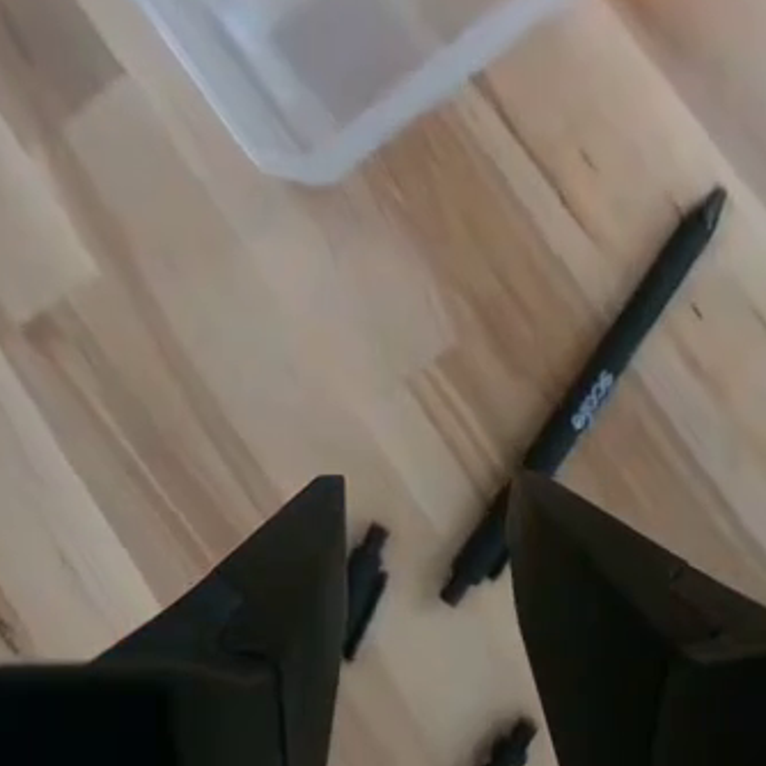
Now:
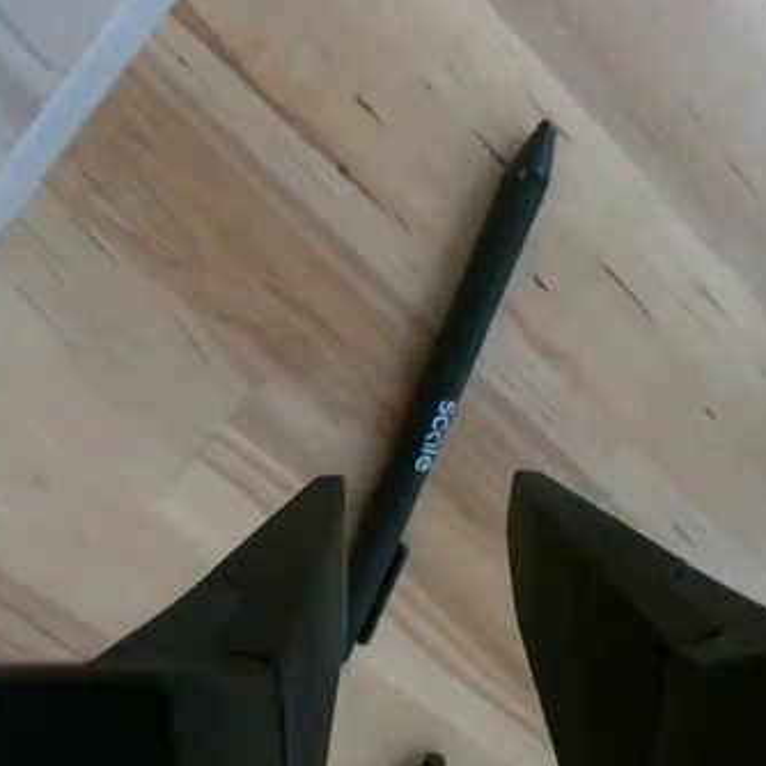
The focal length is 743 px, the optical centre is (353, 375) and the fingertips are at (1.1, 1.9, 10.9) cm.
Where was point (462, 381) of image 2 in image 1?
[620, 367]
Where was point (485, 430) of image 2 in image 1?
[632, 418]
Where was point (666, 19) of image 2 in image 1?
out of view
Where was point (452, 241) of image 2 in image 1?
[632, 264]
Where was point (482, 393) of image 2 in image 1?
[635, 386]
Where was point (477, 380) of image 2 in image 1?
[633, 373]
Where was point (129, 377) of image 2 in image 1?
[375, 310]
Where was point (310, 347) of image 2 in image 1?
[511, 319]
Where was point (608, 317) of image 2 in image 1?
[752, 349]
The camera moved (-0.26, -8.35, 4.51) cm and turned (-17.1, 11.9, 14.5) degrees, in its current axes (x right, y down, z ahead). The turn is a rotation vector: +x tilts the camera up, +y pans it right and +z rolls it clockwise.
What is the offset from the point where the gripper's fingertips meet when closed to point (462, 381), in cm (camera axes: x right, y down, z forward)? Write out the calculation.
In image 1: (620, 367)
Lens distortion: small
Corrected for the turn = (620, 367) rotated by (17.1, -11.9, -14.5) degrees = (428, 96)
Parallax in y = 96 - 381 = -285 px
Pixels from centre = 96 - 375 = -279 px
Depth = (focal length · move down - pixels from centre · move ahead) / parallax = (743 · (-8.35) - (-279) · 4.51) / (-285) = (-6204.05 - (-1258.29)) / (-285) = -4945.76 / (-285) = 17.4 cm
Right of the camera = (x - centre x) · depth / focal length = (462 - 353) · 17.4 / 743 = 2.6 cm
Down from the camera = (y - centre y) · depth / focal length = (381 - 375) · 17.4 / 743 = 0.1 cm
Offset = (right, down, depth) - fingertips = (2.6, 0.1, 17.4) - (1.1, 1.9, 10.9) = (1.5, -1.8, 6.5) cm
Between the fingers? no
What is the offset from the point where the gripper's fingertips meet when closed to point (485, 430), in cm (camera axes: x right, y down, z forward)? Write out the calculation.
In image 1: (632, 418)
Lens distortion: small
Corrected for the turn = (632, 418) rotated by (17.1, -11.9, -14.5) degrees = (448, 146)
Parallax in y = 146 - 430 = -284 px
Pixels from centre = 146 - 375 = -229 px
Depth = (focal length · move down - pixels from centre · move ahead) / parallax = (743 · (-8.35) - (-229) · 4.51) / (-284) = (-6204.05 - (-1032.79)) / (-284) = -5171.26 / (-284) = 18.2 cm
Right of the camera = (x - centre x) · depth / focal length = (485 - 353) · 18.2 / 743 = 3.2 cm
Down from the camera = (y - centre y) · depth / focal length = (430 - 375) · 18.2 / 743 = 1.3 cm
Offset = (right, down, depth) - fingertips = (3.2, 1.3, 18.2) - (1.1, 1.9, 10.9) = (2.1, -0.6, 7.3) cm
Between the fingers? no
